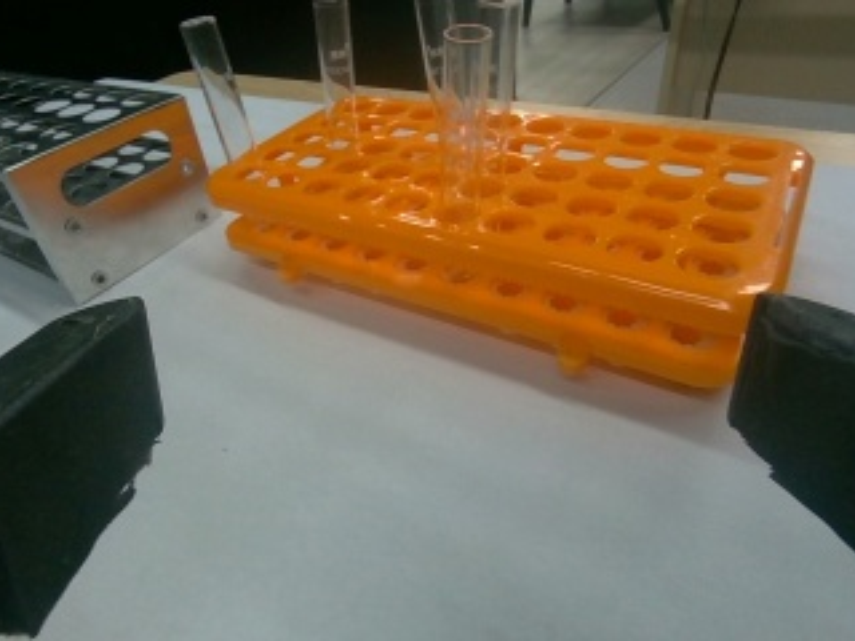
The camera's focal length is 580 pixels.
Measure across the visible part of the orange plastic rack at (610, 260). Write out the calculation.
Actual size ≈ 23.2 cm
Edge pixels: (217, 205), (788, 268)
Size in the image = √((788 − 217)² + (268 − 205)²) = 574 px
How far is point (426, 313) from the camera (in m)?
0.256
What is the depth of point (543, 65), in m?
2.757
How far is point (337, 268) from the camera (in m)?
0.259
